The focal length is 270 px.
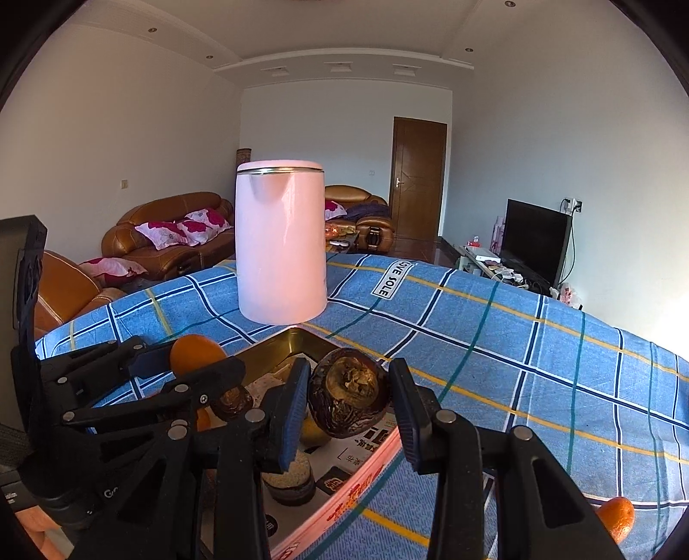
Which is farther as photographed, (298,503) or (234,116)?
(234,116)

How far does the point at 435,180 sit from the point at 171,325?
14.412ft

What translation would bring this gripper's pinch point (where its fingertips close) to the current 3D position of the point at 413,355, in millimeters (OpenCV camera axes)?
(77, 32, 171)

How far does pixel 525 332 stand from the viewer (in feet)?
0.966

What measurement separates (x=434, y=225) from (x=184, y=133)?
4079 millimetres

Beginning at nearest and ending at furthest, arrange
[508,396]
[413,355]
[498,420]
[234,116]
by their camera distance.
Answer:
[498,420]
[508,396]
[413,355]
[234,116]

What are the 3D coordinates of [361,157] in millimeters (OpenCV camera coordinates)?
(222, -2200, 3758)

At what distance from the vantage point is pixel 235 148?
3629mm

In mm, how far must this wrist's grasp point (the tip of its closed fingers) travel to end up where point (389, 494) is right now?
109

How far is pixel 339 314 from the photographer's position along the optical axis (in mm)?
385

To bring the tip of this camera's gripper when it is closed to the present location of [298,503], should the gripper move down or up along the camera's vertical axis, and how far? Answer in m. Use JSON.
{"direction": "down", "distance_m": 0.101}

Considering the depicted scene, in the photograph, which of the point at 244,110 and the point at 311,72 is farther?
the point at 244,110

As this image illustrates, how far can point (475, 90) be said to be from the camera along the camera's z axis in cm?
231.1

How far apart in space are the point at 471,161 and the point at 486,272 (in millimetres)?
2007

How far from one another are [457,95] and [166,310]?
4.535 metres

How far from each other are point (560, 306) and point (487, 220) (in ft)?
8.604

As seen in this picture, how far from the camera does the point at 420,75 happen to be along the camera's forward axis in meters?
2.804

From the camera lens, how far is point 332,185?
369.6 cm

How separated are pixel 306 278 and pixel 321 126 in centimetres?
420.3

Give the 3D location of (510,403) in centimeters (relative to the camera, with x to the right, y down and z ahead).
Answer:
(16.8, 11.1, 22.0)

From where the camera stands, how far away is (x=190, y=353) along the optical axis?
0.131 meters

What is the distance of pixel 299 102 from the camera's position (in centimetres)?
340.5

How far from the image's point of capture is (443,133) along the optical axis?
3.505m

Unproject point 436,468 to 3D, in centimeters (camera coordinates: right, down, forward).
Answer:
(2.6, 4.9, 6.1)

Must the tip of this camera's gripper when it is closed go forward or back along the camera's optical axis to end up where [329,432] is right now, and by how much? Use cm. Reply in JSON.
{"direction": "back", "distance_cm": 3.0}

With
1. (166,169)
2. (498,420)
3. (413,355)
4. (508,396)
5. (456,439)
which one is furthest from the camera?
(166,169)
